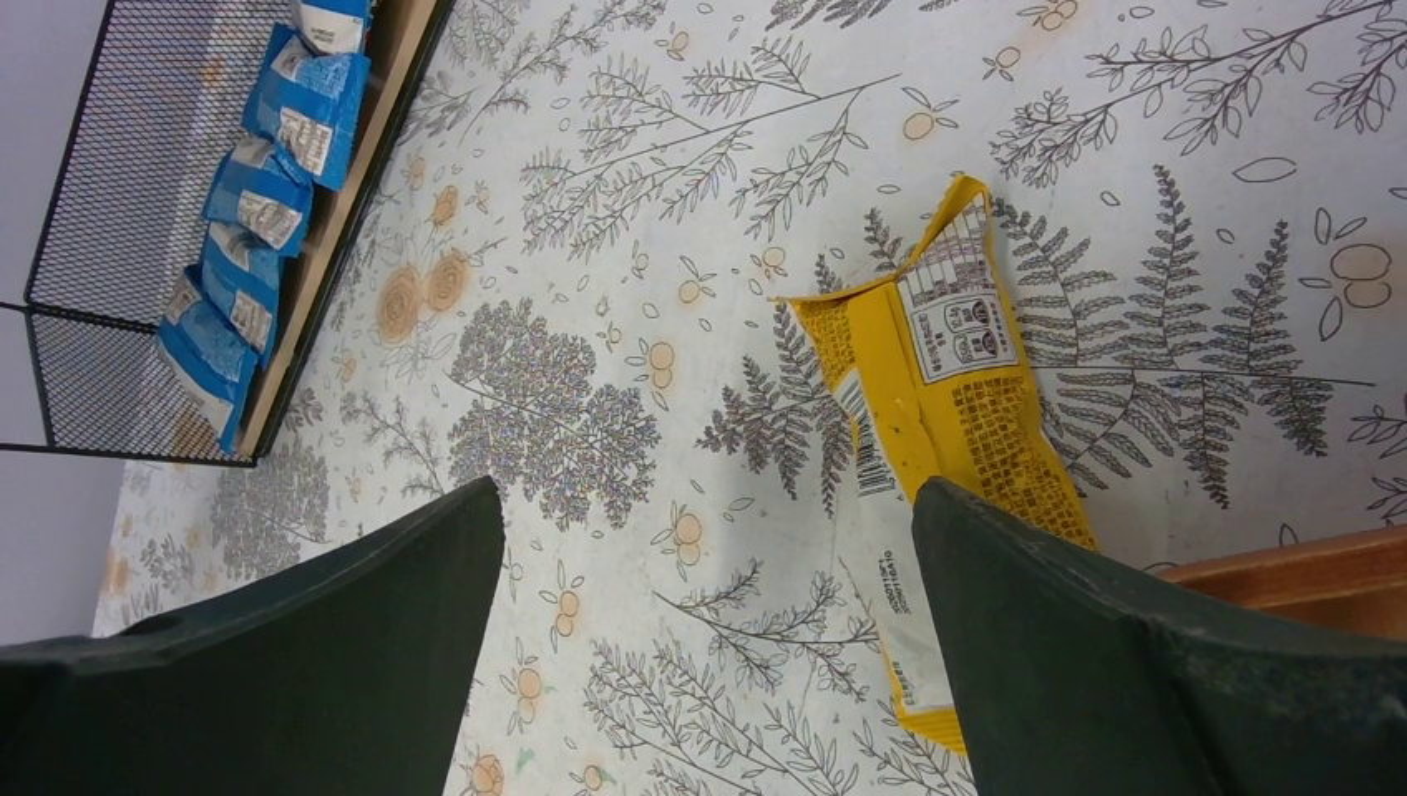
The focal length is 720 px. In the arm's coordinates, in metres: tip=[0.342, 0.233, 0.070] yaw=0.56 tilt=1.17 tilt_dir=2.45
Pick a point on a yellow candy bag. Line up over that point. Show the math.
Yellow candy bag: at (925, 372)
Spot straight below the gripper: (848, 506)
Gap right in the picture ≈ 0.035 m
Gap up in the picture ≈ 0.028 m
Picture right, in the arm's axes = (cos(yaw), sin(yaw)) = (cos(0.56), sin(0.56)) = (0.847, 0.531)
Picture up, in the arm's axes = (-sin(yaw), cos(yaw)) = (-0.531, 0.847)
Move = gap right · picture right + gap up · picture up = 0.035 · (0.847, 0.531) + 0.028 · (-0.531, 0.847) = (0.015, 0.042) m
Target = tip + move = (0.342, 0.233) + (0.015, 0.042) = (0.357, 0.275) m
Distance to move = √(0.015² + 0.042²) = 0.045 m
Lined up before moving (within 0.02 m)? 0.045 ≥ 0.02, so no
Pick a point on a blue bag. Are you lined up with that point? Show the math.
Blue bag: at (306, 100)
Spot straight below the gripper: (848, 506)
Gap right in the picture ≈ -0.257 m
Gap up in the picture ≈ 0.204 m
Picture right, in the arm's axes = (cos(yaw), sin(yaw)) = (cos(0.56), sin(0.56)) = (0.847, 0.531)
Picture up, in the arm's axes = (-sin(yaw), cos(yaw)) = (-0.531, 0.847)
Move = gap right · picture right + gap up · picture up = -0.257 · (0.847, 0.531) + 0.204 · (-0.531, 0.847) = (-0.326, 0.036) m
Target = tip + move = (0.342, 0.233) + (-0.326, 0.036) = (0.016, 0.269) m
Distance to move = √((-0.326)² + 0.036²) = 0.328 m
Lined up (within 0.02 m)? 0.328 ≥ 0.02, so no
